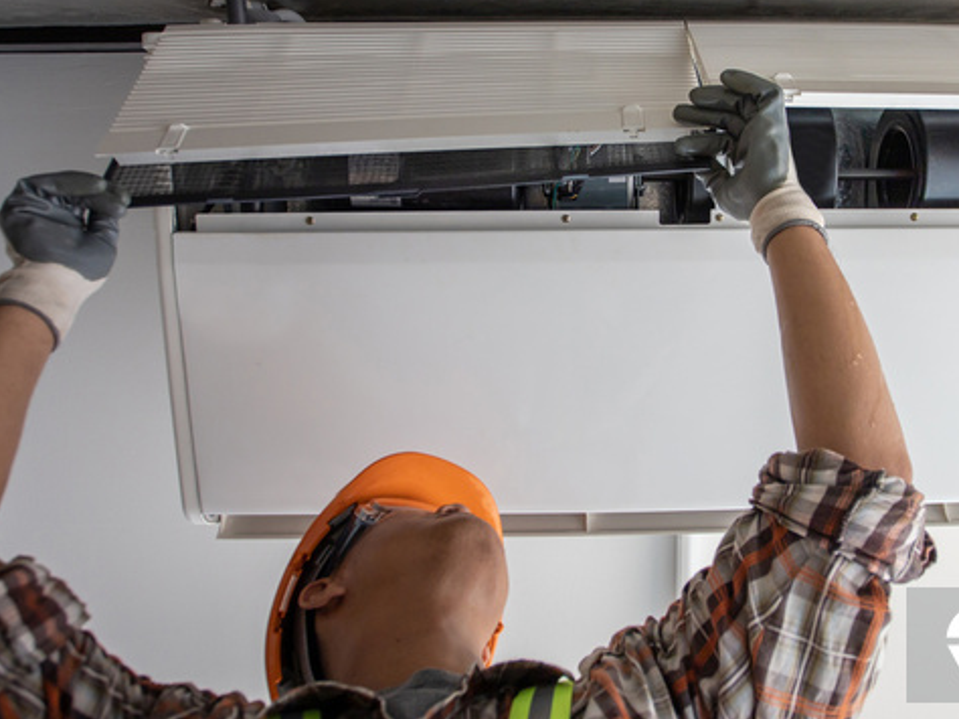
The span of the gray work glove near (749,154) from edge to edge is 4 in.
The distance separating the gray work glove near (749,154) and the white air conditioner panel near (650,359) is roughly 12 in.
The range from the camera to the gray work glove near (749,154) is 39 in.
